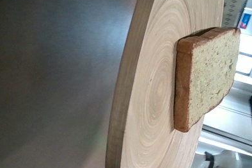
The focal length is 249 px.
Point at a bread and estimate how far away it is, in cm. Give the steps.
Pixel: (205, 75)
Edge pixels: (204, 114), (209, 28)
Apparent size = √((209 - 204)² + (114 - 28)²) = 86 px
True size ≈ 9.3 cm
Depth = focal length · true size / apparent size = 249 · 9.3 / 86 = 26.9 cm
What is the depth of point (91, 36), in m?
0.264
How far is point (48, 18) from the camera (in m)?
0.189
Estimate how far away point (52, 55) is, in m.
0.209
